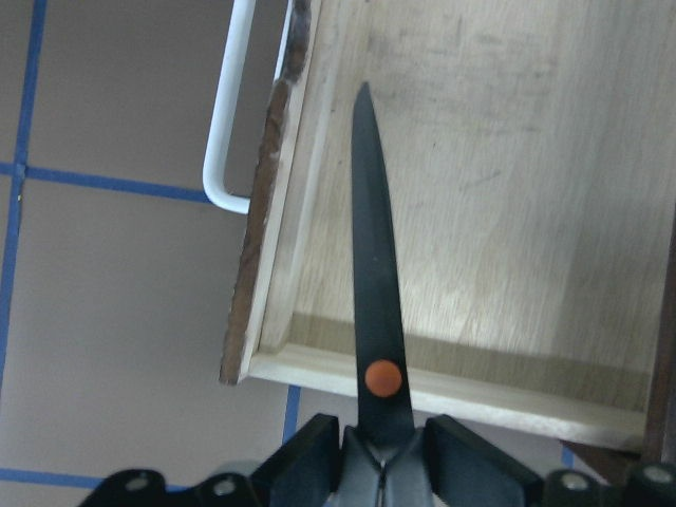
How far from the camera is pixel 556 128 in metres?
0.283

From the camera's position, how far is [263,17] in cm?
39.9

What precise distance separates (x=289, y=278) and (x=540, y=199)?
0.151 meters

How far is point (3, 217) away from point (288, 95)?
11.84 inches

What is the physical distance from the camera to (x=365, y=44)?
0.951 ft

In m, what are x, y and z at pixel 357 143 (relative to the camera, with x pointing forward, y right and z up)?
(0.170, 0.005, 0.038)

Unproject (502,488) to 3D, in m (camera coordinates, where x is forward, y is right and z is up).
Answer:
(0.103, 0.034, -0.050)

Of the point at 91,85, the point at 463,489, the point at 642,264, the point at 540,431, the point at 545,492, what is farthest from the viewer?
the point at 91,85

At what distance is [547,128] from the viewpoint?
0.283 metres

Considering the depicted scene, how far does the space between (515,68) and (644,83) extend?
2.92 inches

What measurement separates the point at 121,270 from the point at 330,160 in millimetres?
213

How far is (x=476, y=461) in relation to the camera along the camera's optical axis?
4.41 inches

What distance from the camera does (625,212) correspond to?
28.3 centimetres

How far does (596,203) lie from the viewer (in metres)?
0.283

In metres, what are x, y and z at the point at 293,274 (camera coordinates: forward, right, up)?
(0.270, -0.027, -0.012)

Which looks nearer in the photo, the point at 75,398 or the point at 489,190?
the point at 489,190

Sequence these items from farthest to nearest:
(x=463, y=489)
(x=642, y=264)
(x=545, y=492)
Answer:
(x=642, y=264)
(x=463, y=489)
(x=545, y=492)

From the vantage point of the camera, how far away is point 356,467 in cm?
13.1

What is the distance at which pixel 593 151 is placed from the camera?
0.926 ft

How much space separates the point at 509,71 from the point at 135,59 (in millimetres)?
290

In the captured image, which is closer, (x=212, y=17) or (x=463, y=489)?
(x=463, y=489)

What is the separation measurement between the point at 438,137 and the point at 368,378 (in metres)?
0.185
